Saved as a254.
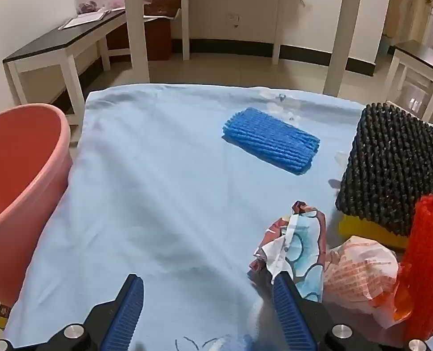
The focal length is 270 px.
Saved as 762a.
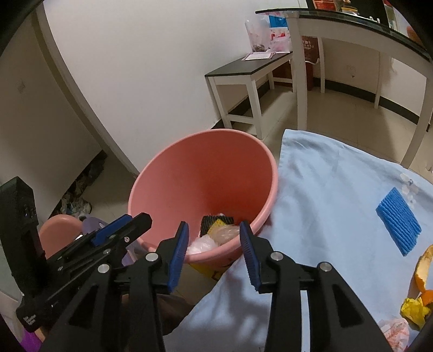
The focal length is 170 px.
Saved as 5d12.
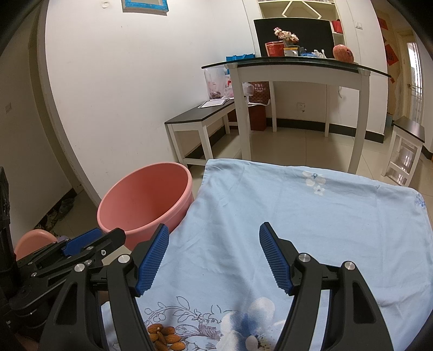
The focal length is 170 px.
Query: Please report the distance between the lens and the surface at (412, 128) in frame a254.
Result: 0.172 metres
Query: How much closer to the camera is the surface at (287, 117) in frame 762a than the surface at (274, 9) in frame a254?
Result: 0.494 metres
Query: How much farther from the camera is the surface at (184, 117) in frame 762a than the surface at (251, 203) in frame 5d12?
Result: 0.576 metres
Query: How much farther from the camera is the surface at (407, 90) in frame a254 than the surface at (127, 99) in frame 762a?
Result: 1.135 metres
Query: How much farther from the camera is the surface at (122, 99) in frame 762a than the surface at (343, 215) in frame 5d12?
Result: 0.349 metres
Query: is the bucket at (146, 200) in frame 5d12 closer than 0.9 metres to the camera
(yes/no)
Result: Yes
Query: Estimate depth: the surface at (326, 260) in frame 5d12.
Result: 0.168 metres
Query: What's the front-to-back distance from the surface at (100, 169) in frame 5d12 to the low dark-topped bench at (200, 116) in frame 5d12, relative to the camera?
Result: 0.279 metres
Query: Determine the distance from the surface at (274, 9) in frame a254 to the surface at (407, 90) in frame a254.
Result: 1.188 metres
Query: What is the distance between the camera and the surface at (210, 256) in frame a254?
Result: 0.174 metres
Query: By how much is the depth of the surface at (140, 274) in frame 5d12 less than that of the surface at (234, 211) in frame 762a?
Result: 0.309 metres
